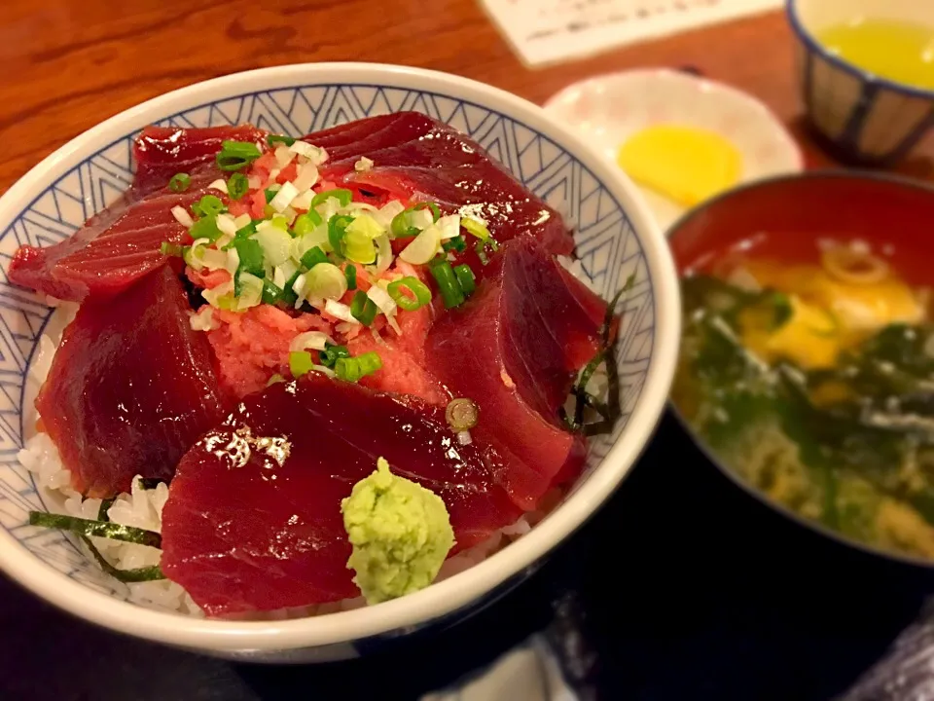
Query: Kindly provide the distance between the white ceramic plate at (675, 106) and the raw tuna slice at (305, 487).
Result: 11.2 inches
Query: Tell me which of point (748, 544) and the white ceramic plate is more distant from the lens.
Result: the white ceramic plate
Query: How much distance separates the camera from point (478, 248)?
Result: 10.2 inches
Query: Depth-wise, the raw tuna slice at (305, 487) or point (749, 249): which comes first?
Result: the raw tuna slice at (305, 487)
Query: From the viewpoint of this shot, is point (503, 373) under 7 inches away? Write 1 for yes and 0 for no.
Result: 0
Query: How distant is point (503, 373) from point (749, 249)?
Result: 7.0 inches
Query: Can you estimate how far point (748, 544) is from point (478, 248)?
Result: 4.8 inches
